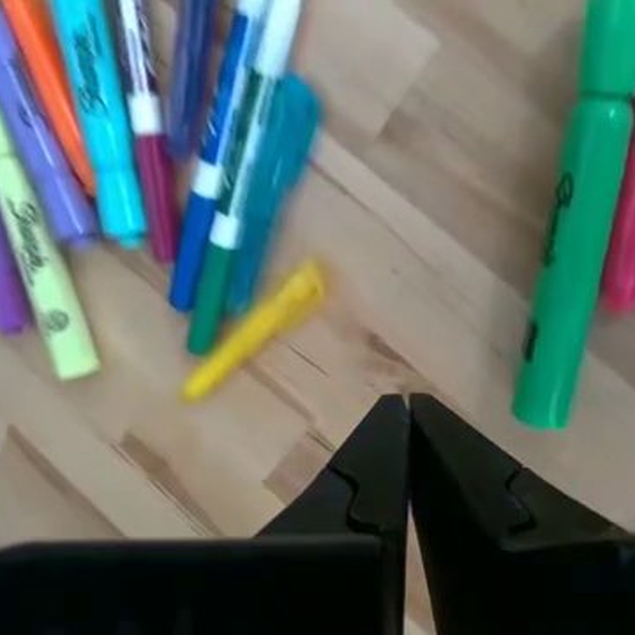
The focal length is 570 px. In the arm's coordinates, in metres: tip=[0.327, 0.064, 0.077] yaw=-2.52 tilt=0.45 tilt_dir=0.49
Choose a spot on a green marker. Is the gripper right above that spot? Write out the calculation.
Green marker: pixel (570, 265)
Going straight down, the gripper lands at: (504, 304)
Gap right in the picture ~ 0.020 m
Gap up in the picture ~ 0.018 m
Picture right, in the arm's axes = (cos(yaw), sin(yaw)) = (cos(-2.52), sin(-2.52)) = (-0.813, -0.582)
Picture up, in the arm's axes = (-sin(yaw), cos(yaw)) = (0.582, -0.813)
Move = gap right * picture right + gap up * picture up = 0.020 * (-0.813, -0.582) + 0.018 * (0.582, -0.813) = (-0.006, -0.026) m
Goal = tip + move = (0.327, 0.064) + (-0.006, -0.026) = (0.321, 0.038) m
Length of the move = sqrt((-0.006)**2 + (-0.026)**2) = 0.027 m
Lined up (within 0.02 m)? 0.027 >= 0.02, so no
